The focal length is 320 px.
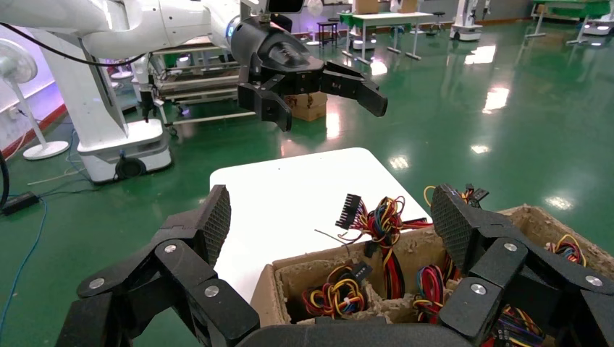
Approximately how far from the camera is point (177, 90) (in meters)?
2.441

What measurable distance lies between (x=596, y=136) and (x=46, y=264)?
3847 millimetres

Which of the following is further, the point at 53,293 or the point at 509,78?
the point at 509,78

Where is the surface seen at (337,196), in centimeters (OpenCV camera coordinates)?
(8.6, 5.8, 94.7)

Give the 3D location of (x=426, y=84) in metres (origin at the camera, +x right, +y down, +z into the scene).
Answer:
(1.400, -1.096, 3.739)

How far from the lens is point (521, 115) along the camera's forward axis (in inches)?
116.01

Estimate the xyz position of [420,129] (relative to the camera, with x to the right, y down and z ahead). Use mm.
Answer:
(978, -416, 2772)

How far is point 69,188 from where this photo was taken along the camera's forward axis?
81.05 inches

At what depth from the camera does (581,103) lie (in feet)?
10.166

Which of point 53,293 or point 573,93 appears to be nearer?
point 53,293

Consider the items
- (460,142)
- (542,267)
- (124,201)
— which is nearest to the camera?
(542,267)

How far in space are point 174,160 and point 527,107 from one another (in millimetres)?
3298

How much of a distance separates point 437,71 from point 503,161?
7.401 ft

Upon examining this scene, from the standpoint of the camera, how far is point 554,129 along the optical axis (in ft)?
8.804

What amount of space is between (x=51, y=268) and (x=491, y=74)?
461.2cm

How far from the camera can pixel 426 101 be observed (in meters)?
3.312

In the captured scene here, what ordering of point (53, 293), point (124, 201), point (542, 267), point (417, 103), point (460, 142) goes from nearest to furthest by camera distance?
point (542, 267) → point (53, 293) → point (124, 201) → point (460, 142) → point (417, 103)

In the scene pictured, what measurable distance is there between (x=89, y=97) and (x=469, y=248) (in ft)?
7.153

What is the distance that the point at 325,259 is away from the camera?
1.319ft

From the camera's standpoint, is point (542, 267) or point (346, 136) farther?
point (346, 136)

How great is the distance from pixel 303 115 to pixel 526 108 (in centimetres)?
218.6

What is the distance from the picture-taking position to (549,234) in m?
0.427

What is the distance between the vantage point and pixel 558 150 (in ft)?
7.823
